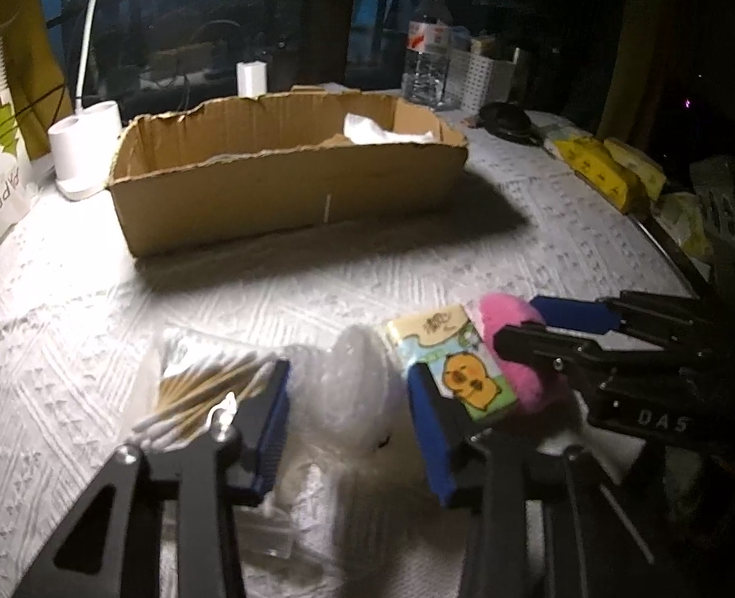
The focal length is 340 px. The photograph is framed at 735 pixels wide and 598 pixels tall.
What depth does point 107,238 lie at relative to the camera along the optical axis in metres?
0.199

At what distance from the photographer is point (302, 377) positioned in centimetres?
10.9

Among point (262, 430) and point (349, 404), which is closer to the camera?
point (262, 430)

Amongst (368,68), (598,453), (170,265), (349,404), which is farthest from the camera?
(368,68)

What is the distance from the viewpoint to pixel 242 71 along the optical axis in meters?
0.325

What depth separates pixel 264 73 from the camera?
1.084 feet

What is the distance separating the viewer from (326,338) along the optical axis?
179 millimetres

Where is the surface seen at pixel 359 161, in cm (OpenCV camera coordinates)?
(-0.5, -8.9, 20.3)

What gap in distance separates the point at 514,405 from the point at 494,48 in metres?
0.582

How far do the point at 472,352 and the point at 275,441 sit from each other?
0.103 m

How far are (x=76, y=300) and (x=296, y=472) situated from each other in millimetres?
182

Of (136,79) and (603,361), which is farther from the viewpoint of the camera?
(136,79)

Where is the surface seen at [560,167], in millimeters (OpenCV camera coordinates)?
(293, -194, 411)

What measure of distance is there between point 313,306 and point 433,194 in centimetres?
14.1

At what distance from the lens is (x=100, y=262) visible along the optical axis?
0.184m

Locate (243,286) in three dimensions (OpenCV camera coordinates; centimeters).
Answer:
(-7.6, -0.8, 19.3)

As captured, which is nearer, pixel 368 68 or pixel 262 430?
pixel 262 430

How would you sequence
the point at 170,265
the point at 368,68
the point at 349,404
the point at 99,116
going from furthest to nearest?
the point at 368,68
the point at 99,116
the point at 170,265
the point at 349,404

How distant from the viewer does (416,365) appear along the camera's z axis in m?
0.116

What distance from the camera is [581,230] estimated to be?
11.82 inches

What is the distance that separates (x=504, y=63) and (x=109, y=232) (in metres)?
0.626

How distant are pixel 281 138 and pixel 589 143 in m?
0.434

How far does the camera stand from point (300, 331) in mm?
179
